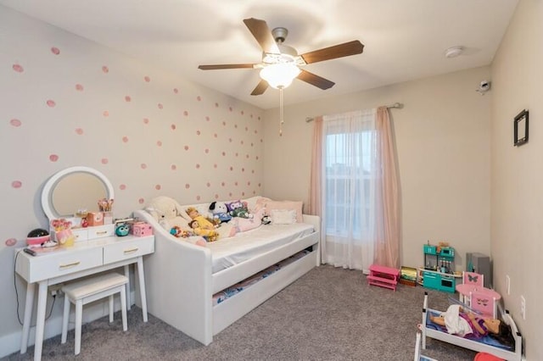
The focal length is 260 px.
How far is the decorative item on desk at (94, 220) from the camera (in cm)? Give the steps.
Opposite edges: (86, 219), (103, 219)
Real size: about 14.4 cm
Apparent size = 103 - 86 = 17 px
Depth = focal length * real size / apparent size = 260 * 14.4 / 17 = 220.2 cm
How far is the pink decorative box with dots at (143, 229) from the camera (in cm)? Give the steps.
Opposite edges: (131, 229), (152, 229)
Real size: about 18.4 cm
Apparent size = 152 - 131 = 21 px
Depth = focal length * real size / apparent size = 260 * 18.4 / 21 = 227.8 cm
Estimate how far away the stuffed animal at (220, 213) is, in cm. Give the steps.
Opposite edges: (214, 201), (225, 222)
Real size: about 30.7 cm
Apparent size = sqrt((225 - 214)^2 + (222 - 201)^2) = 24 px
Depth = focal length * real size / apparent size = 260 * 30.7 / 24 = 332.6 cm
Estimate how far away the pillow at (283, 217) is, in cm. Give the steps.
Opposite edges: (270, 216), (296, 216)
Real size: about 37.3 cm
Apparent size = 296 - 270 = 26 px
Depth = focal length * real size / apparent size = 260 * 37.3 / 26 = 373.0 cm
